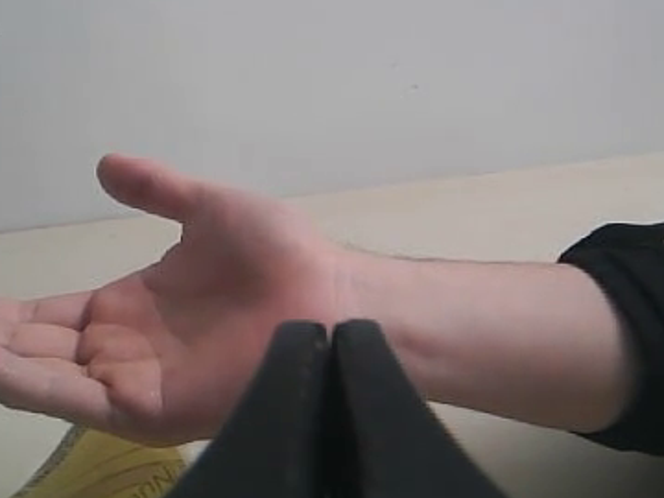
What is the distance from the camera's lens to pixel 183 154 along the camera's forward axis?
702 millimetres

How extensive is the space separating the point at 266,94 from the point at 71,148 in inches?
6.16

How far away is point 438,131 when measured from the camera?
70.7 centimetres

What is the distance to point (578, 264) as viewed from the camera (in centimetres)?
33.3

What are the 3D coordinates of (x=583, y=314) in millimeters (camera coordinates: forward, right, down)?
(309, 84, 21)

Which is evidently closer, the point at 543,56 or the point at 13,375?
the point at 13,375

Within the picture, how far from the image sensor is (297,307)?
27.7 cm

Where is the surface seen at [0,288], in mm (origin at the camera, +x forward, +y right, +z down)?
(647, -232, 27)

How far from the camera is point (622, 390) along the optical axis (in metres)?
0.313

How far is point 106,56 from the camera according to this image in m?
0.655

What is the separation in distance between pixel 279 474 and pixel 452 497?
0.049 feet

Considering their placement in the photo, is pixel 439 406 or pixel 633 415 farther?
pixel 439 406

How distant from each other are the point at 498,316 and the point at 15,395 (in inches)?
5.95

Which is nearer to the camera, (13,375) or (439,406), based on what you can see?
(13,375)

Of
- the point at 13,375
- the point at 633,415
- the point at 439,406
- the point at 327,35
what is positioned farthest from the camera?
the point at 327,35

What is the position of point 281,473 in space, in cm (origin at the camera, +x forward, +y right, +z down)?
(8.3, -0.4, 1.9)

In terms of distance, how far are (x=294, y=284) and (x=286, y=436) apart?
0.191 meters

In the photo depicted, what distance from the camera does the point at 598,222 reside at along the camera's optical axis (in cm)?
64.5

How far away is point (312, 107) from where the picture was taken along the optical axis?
2.259 ft

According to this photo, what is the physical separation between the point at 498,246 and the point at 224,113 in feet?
0.749

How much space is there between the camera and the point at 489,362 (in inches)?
11.55

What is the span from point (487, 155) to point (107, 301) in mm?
463

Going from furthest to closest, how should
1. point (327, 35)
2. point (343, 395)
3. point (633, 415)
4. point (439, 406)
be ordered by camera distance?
1. point (327, 35)
2. point (439, 406)
3. point (633, 415)
4. point (343, 395)
